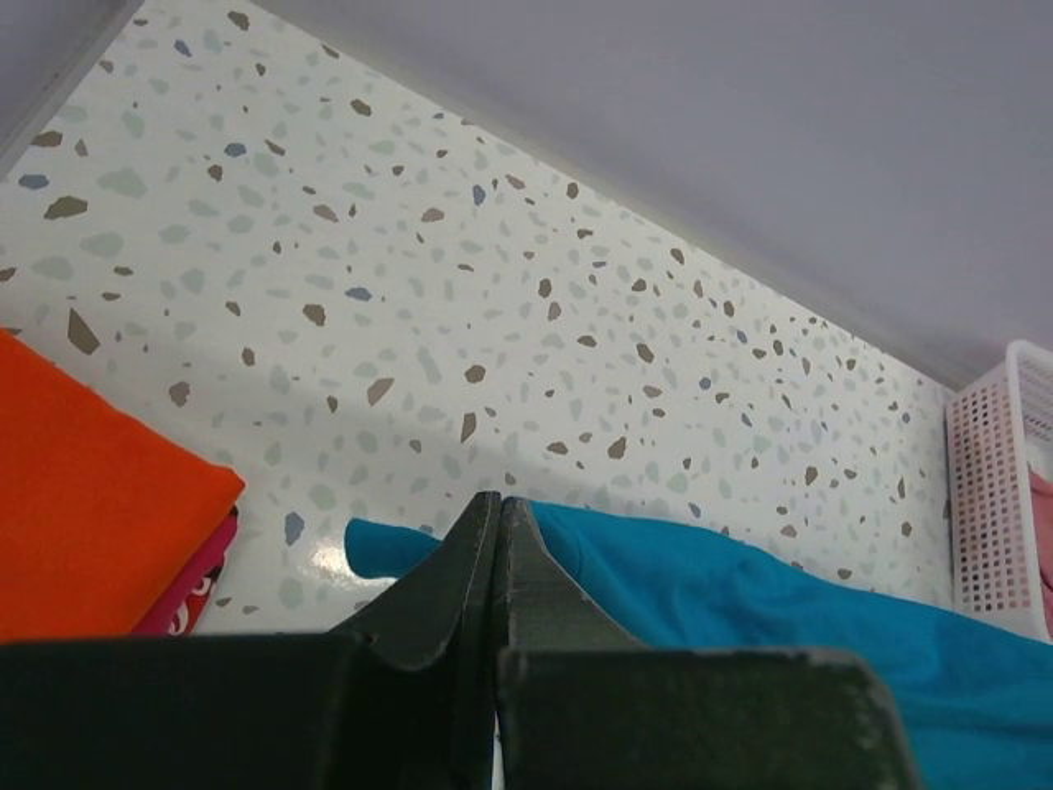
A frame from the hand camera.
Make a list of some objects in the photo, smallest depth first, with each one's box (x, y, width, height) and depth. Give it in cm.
1. orange folded cloth: [0, 331, 244, 309], 32.4 cm
2. red folded cloth: [132, 515, 105, 120], 34.4 cm
3. white plastic basket: [946, 341, 107, 301], 67.6 cm

